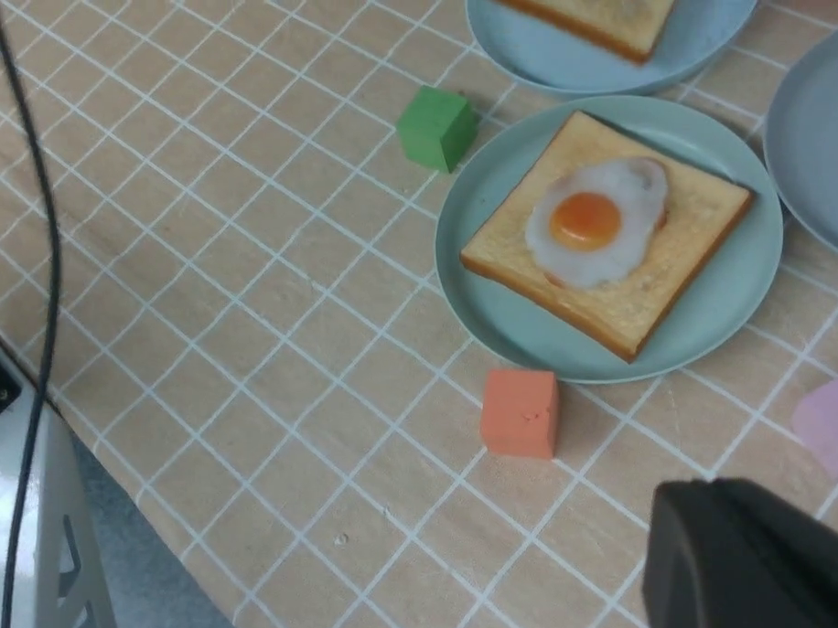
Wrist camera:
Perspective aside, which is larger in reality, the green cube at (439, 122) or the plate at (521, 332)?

plate

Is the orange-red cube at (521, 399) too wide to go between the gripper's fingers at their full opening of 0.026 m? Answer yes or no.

yes

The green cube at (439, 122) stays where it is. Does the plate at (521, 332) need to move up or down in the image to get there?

up

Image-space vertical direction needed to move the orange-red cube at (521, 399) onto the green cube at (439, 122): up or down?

up

